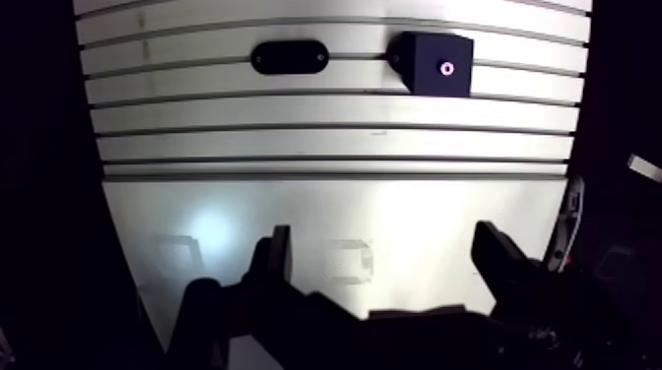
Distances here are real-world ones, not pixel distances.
Operator: How far is the spot at 388,38 away from the spot at 384,119?
Robot: About 4.5 inches.
Operator: What's the straight distance from the spot at 443,277 over to the spot at 106,40?
Robot: About 27.3 inches.
Operator: The spot at 443,277 or the spot at 388,38: which one is nearer the camera?
Robot: The spot at 388,38.
Operator: What's the camera's distance to the spot at 106,40?
Robot: About 19.0 inches.
Operator: Tell me how far it is between the spot at 480,207 and the spot at 568,61.
Robot: About 11.0 inches.
